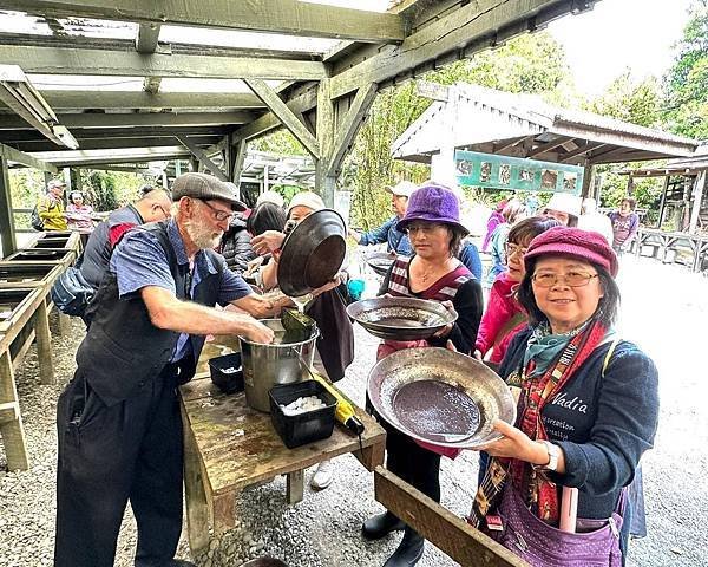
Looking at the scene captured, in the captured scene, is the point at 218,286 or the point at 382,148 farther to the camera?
the point at 382,148

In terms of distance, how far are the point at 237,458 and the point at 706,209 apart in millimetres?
19459

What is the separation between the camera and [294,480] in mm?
1993

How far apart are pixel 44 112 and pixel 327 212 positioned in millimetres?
3913

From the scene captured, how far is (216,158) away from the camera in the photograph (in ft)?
40.2

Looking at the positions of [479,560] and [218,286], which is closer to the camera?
[479,560]

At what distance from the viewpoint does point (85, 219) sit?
32.3 ft

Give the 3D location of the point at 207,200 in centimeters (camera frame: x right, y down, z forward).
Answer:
(-59, -34, 161)

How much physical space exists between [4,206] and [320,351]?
832 centimetres

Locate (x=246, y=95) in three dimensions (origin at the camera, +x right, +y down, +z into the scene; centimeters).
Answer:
(-142, -248, 525)

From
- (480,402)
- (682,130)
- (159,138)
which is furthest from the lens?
(682,130)

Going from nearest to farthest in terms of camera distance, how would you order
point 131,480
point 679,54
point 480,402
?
point 480,402 → point 131,480 → point 679,54

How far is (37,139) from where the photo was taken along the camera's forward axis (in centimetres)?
775

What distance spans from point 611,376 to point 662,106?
3282 centimetres

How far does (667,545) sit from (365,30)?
3790 millimetres

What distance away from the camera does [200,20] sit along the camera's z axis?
7.86 feet

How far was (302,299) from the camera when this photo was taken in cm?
243

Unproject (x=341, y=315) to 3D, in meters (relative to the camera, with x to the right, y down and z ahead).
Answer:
(-0.08, 0.20, 2.45)

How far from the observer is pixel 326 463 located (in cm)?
280

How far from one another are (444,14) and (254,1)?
1.26 metres

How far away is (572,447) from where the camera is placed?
1.06 m

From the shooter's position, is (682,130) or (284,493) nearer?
(284,493)

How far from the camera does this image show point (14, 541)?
7.16 feet
